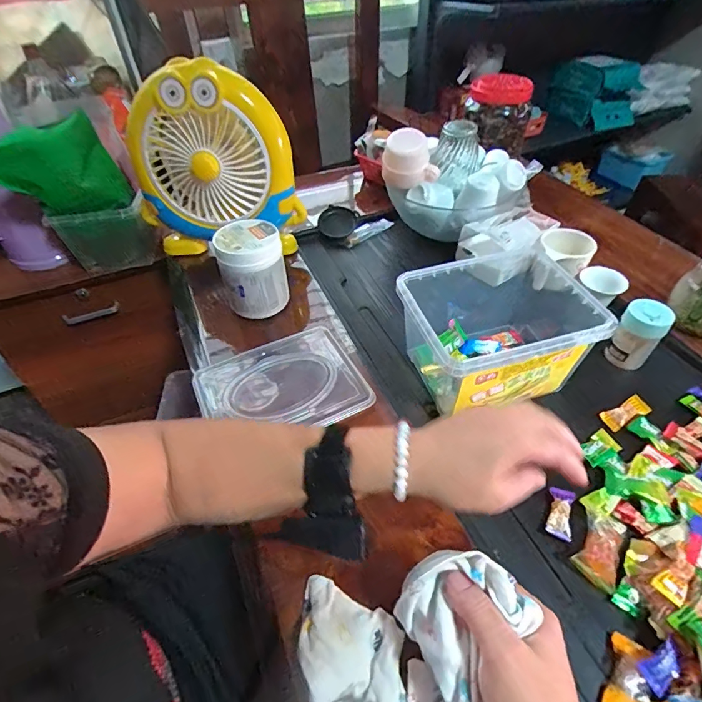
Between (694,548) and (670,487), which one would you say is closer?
(694,548)

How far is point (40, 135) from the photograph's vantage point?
1.942 feet

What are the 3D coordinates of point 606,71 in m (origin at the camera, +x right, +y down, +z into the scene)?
(1.037, -1.136, 1.721)

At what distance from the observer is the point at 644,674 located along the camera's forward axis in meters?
0.321

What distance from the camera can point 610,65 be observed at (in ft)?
5.672

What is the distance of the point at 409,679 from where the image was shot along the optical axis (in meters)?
0.320

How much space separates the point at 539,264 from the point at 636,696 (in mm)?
511

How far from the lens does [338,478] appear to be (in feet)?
1.090

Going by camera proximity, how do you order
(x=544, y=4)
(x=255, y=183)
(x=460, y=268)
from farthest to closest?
(x=544, y=4) > (x=255, y=183) > (x=460, y=268)

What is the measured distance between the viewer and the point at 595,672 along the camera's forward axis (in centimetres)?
33.4

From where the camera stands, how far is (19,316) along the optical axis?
2.705 feet

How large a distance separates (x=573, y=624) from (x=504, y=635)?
153 mm

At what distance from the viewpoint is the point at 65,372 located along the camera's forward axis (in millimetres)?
963

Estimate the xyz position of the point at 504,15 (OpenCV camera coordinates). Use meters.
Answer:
(0.498, -1.083, 1.369)

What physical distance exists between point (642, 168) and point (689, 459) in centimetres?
232.0

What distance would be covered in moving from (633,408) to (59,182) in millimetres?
860

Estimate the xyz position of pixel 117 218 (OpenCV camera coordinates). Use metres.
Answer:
(-0.402, -0.228, 0.730)

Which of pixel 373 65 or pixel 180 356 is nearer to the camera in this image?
pixel 180 356

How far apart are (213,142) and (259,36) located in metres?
1.077

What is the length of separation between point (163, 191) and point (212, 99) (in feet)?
0.517

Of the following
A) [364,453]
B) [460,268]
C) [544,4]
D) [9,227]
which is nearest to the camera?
[364,453]

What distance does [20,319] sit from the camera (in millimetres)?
831

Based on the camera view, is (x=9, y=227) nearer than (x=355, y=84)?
Yes
